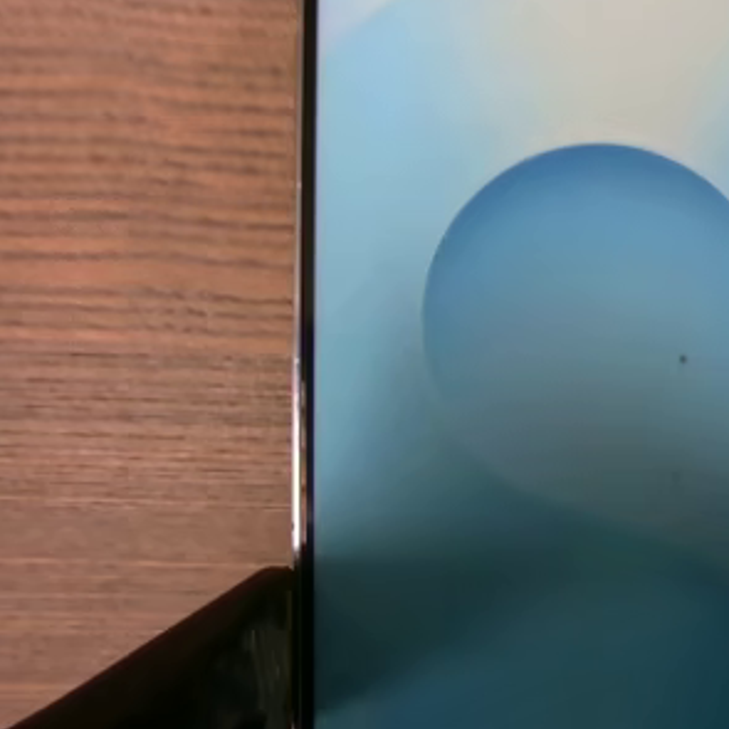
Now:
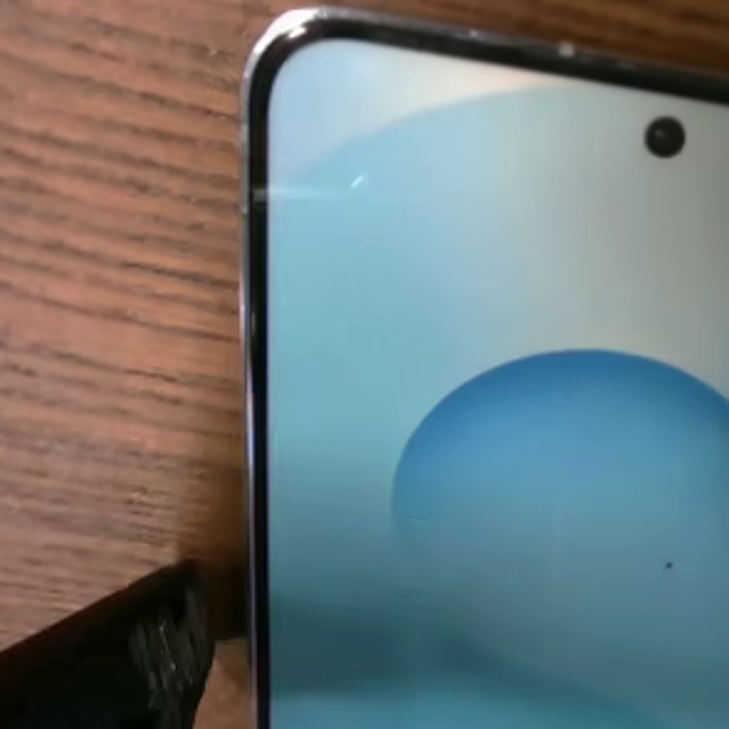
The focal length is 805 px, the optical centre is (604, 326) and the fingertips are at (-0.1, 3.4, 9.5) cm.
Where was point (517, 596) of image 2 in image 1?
[557, 423]
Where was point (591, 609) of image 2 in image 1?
[613, 426]
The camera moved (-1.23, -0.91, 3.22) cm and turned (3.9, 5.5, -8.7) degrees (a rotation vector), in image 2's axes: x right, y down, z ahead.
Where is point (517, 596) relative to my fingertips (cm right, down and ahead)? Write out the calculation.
In image 1: (557, 423)
Lens distortion: small
Corrected for the turn = (557, 423) rotated by (-3.9, -5.5, 8.7) degrees = (459, 466)
Parallax in y = 466 - 596 = -130 px
Pixels from centre = 466 - 326 = 140 px
Depth = (focal length * move down - pixels from centre * move ahead) / parallax = (805 * (-0.91) - 140 * 3.22) / (-130) = (-732.55 - 450.8) / (-130) = -1183.35 / (-130) = 9.1 cm
Right of the camera = (x - centre x) * depth / focal length = (517 - 604) * 9.1 / 805 = -1.0 cm
Down from the camera = (y - centre y) * depth / focal length = (596 - 326) * 9.1 / 805 = 3.1 cm
From the fingertips = (right, down, depth) - fingertips = (-1.0, 3.1, 9.1) - (-0.1, 3.4, 9.5) = (-0.9, -0.3, -0.4) cm
Between the fingers? yes
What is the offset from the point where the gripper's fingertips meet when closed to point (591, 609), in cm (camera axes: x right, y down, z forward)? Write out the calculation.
In image 1: (613, 426)
Lens distortion: small
Corrected for the turn = (613, 426) rotated by (-3.9, -5.5, 8.7) degrees = (516, 477)
Parallax in y = 477 - 609 = -132 px
Pixels from centre = 477 - 326 = 151 px
Depth = (focal length * move down - pixels from centre * move ahead) / parallax = (805 * (-0.91) - 151 * 3.22) / (-132) = (-732.55 - 486.22) / (-132) = -1218.77 / (-132) = 9.2 cm
Right of the camera = (x - centre x) * depth / focal length = (591 - 604) * 9.2 / 805 = -0.1 cm
Down from the camera = (y - centre y) * depth / focal length = (609 - 326) * 9.2 / 805 = 3.2 cm
From the fingertips = (right, down, depth) - fingertips = (-0.1, 3.2, 9.2) - (-0.1, 3.4, 9.5) = (0.0, -0.2, -0.3) cm
Between the fingers? yes
